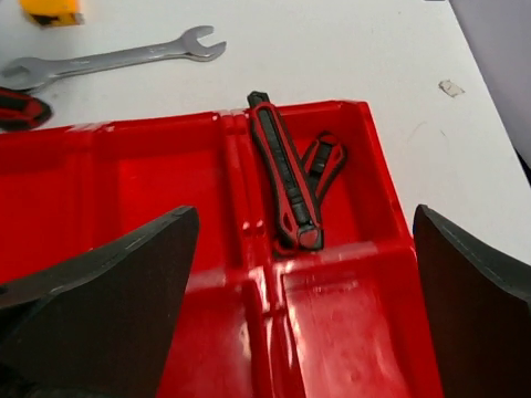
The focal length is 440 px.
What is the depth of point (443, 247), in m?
0.116
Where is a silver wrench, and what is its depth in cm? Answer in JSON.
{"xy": [112, 61], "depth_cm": 46.1}
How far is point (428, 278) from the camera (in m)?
0.131
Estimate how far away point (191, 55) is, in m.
0.483
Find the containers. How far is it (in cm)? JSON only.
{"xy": [345, 341], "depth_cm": 36.6}
